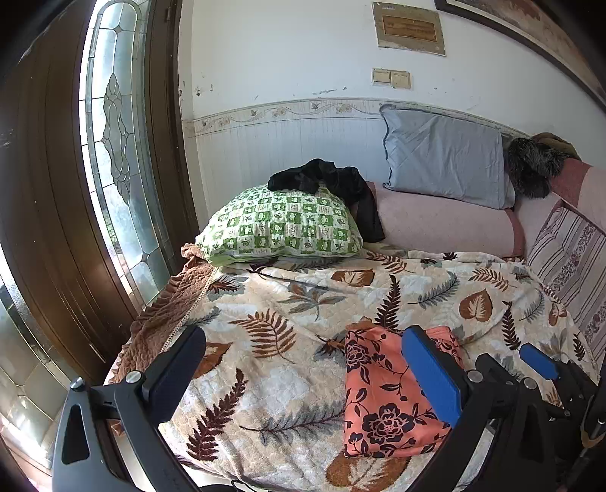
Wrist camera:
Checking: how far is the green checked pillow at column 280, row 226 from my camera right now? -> Its depth is about 0.692 meters.
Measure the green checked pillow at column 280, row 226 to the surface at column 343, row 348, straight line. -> Around 0.400 meters, point to point.
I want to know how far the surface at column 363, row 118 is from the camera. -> Somewhere near 0.859 meters.
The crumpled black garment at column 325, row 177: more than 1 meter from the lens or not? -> Nope
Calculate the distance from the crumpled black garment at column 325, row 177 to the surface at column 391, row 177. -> About 0.281 meters, straight-line.
